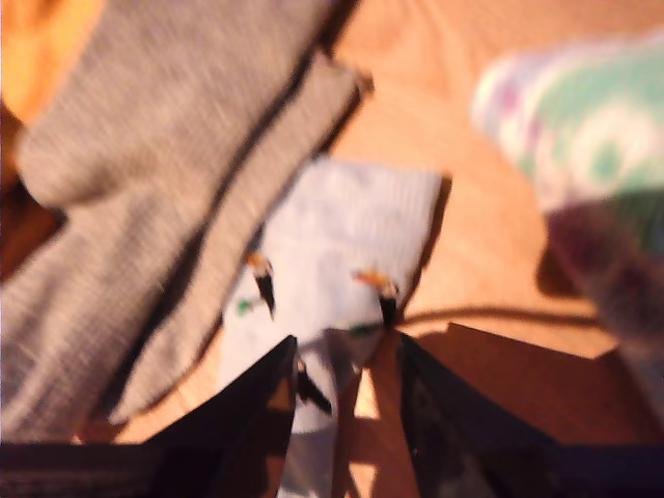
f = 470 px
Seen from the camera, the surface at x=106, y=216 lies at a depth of 7.0 in.
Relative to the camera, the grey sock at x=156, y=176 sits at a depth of 6.8 in.
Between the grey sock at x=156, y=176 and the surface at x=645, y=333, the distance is 6.3 in.
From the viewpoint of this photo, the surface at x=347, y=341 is 6.1 in away.
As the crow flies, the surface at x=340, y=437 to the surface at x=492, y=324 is 2.5 in.
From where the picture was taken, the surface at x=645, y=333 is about 4.5 in away.
